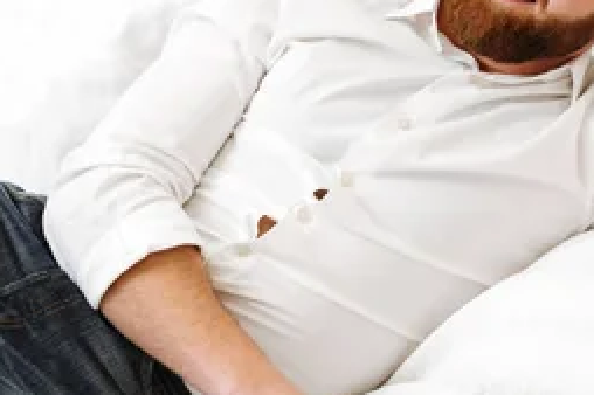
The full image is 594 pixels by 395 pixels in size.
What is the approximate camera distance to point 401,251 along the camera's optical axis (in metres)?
1.43

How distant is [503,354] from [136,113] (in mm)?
467

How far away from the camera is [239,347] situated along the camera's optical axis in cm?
135

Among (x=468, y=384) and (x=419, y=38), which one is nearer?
(x=468, y=384)

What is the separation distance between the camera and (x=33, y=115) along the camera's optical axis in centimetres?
172

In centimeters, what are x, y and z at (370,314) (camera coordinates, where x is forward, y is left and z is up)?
(143, -7, -12)

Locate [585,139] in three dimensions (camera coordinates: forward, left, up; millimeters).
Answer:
(1445, -294, 59)

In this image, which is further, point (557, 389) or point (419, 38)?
point (419, 38)

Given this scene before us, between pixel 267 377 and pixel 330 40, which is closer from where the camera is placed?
pixel 267 377

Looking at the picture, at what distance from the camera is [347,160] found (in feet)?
4.86

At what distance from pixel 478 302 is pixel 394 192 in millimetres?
144

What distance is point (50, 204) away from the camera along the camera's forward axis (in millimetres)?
1485

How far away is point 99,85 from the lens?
1721mm

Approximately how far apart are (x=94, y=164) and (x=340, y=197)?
25 cm

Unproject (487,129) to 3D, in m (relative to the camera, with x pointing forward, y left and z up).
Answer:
(1.48, -0.20, 0.07)

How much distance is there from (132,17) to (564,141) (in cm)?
59

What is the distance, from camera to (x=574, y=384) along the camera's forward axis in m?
1.27

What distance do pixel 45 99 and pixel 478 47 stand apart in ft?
1.74

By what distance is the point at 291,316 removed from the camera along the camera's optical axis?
1.42 meters

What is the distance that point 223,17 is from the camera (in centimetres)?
161

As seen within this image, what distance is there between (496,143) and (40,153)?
1.81 feet
